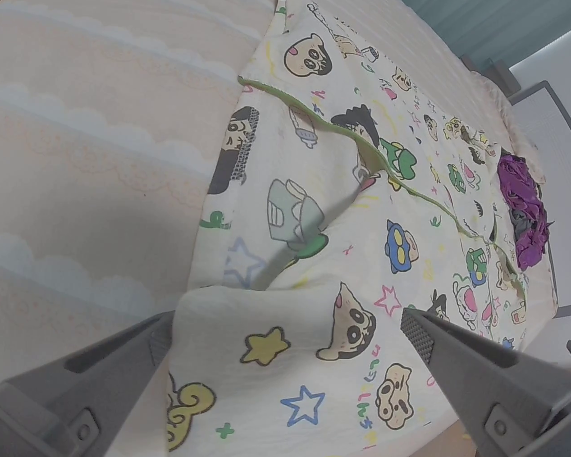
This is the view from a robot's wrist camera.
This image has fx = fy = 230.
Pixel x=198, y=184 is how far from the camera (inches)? It's 4.7 inches away.
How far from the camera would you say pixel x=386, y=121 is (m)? It's about 0.212 metres away.
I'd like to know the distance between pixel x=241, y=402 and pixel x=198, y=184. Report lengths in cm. It's about 11.1 centimetres.
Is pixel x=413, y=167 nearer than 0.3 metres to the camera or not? yes
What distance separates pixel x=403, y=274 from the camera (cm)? I'd estimate 17.5 centimetres.
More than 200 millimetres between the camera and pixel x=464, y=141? yes
